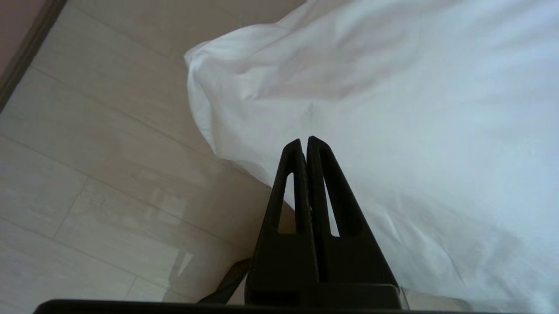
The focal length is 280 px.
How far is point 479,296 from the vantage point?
0.475m

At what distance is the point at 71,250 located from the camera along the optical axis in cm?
79.5

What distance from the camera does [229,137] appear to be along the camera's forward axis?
1.279 feet

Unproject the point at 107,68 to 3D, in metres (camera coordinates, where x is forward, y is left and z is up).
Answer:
(0.761, 0.469, 0.249)

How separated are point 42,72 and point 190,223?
1.828 feet

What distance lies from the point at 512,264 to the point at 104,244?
0.925 meters

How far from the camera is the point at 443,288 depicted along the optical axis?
50.6 centimetres

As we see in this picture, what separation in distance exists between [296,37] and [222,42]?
0.095 meters

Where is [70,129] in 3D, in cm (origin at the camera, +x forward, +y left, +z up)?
(75.8, 56.6, 8.4)

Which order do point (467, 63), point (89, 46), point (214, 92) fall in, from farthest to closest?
point (89, 46) > point (214, 92) > point (467, 63)

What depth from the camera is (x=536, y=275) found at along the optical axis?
364 mm

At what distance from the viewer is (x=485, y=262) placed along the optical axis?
38.3 centimetres

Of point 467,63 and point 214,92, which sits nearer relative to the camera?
point 467,63

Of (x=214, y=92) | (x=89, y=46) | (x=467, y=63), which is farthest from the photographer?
(x=89, y=46)

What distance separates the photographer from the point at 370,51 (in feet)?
0.983

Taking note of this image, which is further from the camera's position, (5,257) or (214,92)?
(5,257)

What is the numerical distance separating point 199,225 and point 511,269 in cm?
72.3

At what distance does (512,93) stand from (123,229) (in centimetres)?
90.5

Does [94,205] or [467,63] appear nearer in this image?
[467,63]

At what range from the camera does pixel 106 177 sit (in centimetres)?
79.1

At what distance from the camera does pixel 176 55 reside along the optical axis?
78.9cm

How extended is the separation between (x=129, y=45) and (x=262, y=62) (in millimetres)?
601

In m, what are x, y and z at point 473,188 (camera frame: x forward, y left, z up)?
(0.314, -0.213, -0.031)
